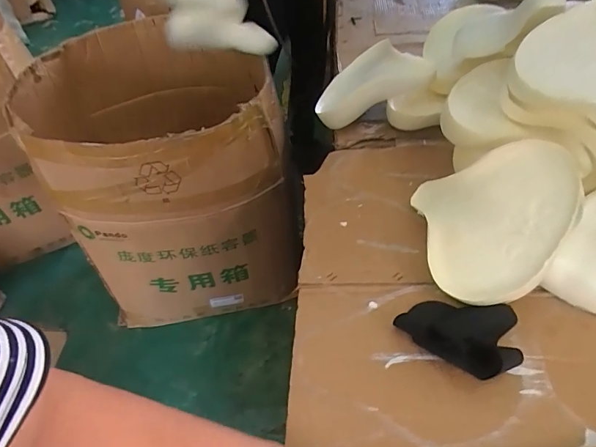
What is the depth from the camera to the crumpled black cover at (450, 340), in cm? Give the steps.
Edge pixels: (394, 318), (516, 324)
Real size parallel to the image plane ≈ 17.1 cm
Size in pixels = √((516 − 394)² + (324 − 318)²) = 122 px
Focal length ≈ 410 px
Depth = focal length × real size ÷ size in pixels = 410 × 17.1 ÷ 122 = 57.5 cm
